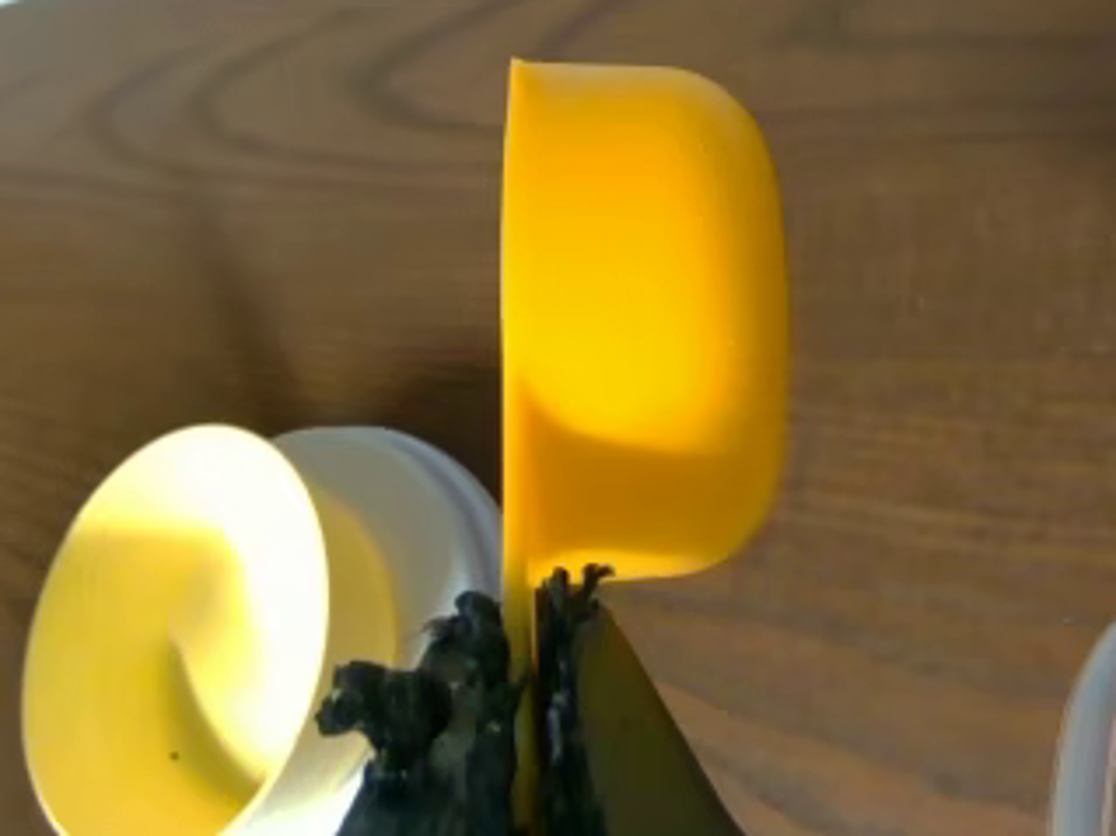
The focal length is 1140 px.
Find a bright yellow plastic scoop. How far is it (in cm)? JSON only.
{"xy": [648, 351], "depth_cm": 9.9}
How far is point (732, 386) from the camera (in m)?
0.100
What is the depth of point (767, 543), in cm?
31.6
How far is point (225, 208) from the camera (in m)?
0.515
